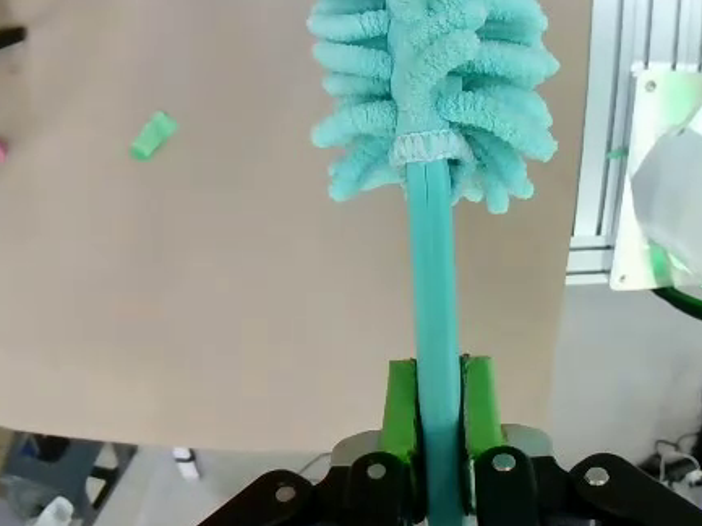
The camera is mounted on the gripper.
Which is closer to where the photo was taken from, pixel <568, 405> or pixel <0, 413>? pixel <0, 413>
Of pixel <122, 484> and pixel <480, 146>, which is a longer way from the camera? pixel <122, 484>
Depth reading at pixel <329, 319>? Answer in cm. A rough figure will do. around 47 cm
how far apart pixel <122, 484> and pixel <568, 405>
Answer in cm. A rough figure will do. around 151 cm
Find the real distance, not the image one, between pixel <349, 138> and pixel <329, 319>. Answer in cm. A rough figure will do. around 34 cm
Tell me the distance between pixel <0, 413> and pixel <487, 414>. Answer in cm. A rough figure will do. around 62 cm
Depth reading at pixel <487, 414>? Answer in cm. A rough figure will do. around 13 cm
